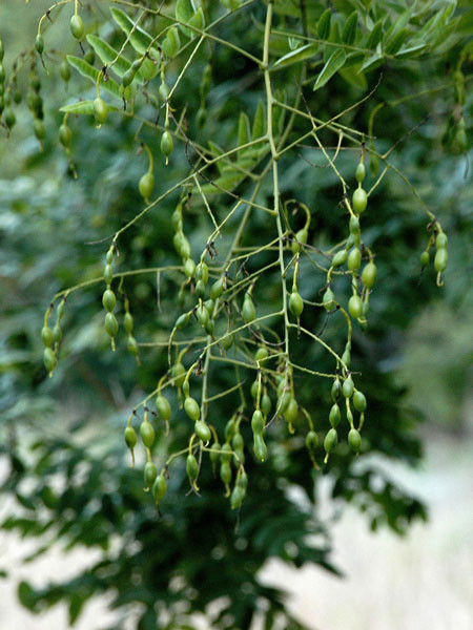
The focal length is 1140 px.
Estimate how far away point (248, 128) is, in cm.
68.8
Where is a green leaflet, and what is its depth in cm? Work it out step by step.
Pixel: (95, 76)
Edge pixels: (67, 57), (128, 98)
Size in pixels = sqrt((128 - 67)^2 + (98 - 57)^2) = 73 px
Actual size: about 3.9 cm
Distance = focal length * actual size / size in pixels = 1140 * 3.9 / 73 = 60.9 cm
